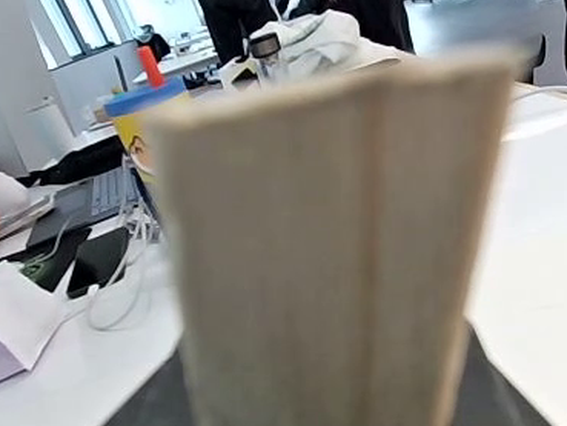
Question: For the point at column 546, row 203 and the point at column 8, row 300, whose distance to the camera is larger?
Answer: the point at column 8, row 300

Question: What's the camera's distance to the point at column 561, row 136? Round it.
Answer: 23 inches

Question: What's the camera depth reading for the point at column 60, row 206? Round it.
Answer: 42 inches

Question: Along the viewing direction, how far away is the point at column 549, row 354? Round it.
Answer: 11 inches

